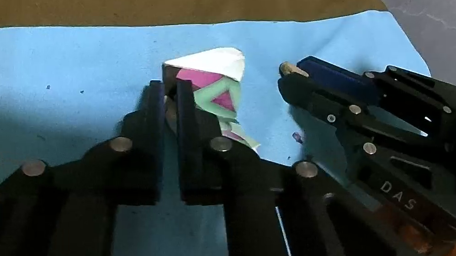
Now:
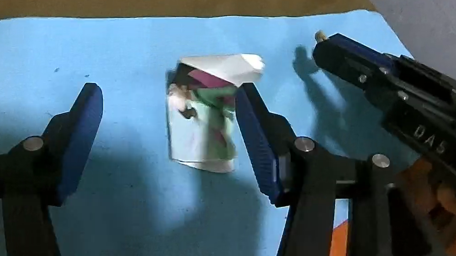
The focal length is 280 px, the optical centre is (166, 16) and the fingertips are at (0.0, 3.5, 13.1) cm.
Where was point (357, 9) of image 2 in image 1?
[367, 10]
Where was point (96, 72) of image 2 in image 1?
[90, 88]
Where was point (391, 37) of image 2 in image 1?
[399, 36]
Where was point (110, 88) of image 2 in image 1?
[105, 105]
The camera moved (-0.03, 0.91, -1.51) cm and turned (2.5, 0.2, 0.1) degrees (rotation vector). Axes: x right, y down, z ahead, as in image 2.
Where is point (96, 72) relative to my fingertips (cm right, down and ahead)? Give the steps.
Same point in image 1: (90, 88)
Lens distortion: small
Corrected for the turn = (90, 88) rotated by (-2.5, -0.2, -0.1) degrees = (88, 101)
Parallax in y = 101 - 72 = 29 px
Pixels from centre = 101 - 16 = 85 px
Depth = (focal length * move down - pixels from centre * move ahead) / parallax = (280 * 0.91 - 85 * (-1.51)) / 29 = (254.8 - (-128.35)) / 29 = 383.15 / 29 = 13.2 cm
Right of the camera = (x - centre x) * depth / focal length = (96 - 166) * 13.2 / 280 = -3.3 cm
Down from the camera = (y - centre y) * depth / focal length = (72 - 16) * 13.2 / 280 = 2.6 cm
From the fingertips = (right, down, depth) - fingertips = (-3.3, 2.6, 13.2) - (0.0, 3.5, 13.1) = (-3.3, -0.9, 0.1) cm
Would closing now pinch that exact spot? maybe
